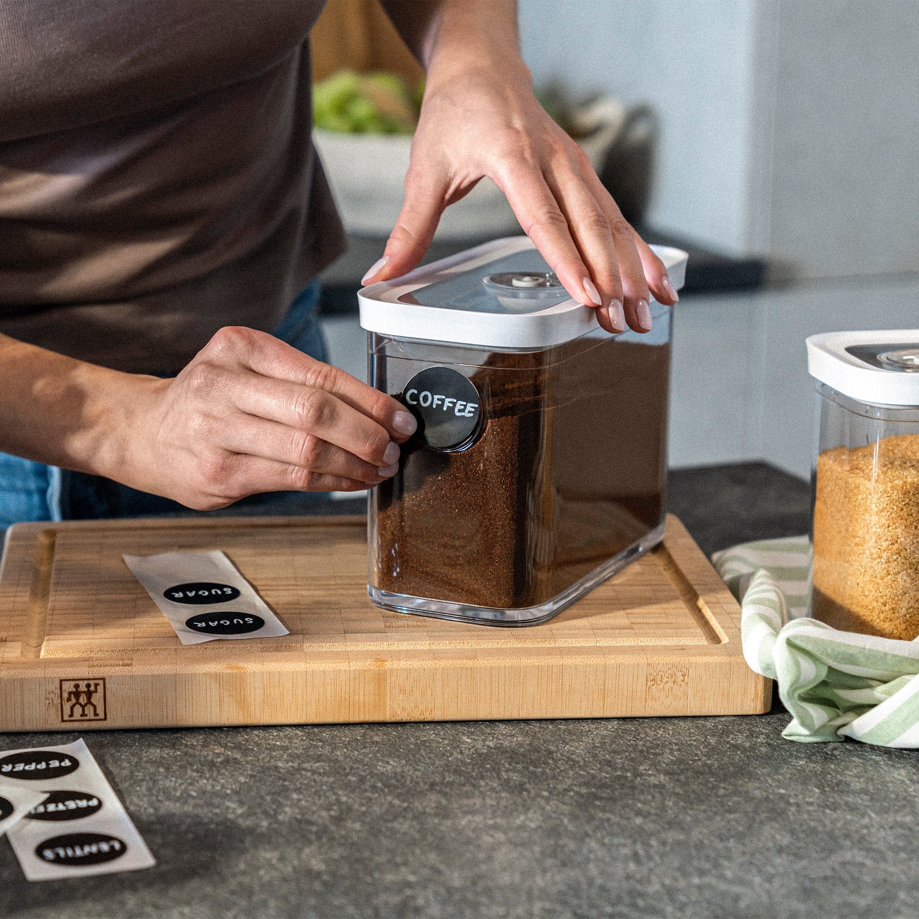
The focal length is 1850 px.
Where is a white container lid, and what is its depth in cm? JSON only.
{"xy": [479, 302], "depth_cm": 92.9}
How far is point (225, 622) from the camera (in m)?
0.96
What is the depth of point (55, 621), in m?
0.97
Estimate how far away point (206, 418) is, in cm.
93.3
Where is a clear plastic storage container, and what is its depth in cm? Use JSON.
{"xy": [512, 438], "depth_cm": 91.7}
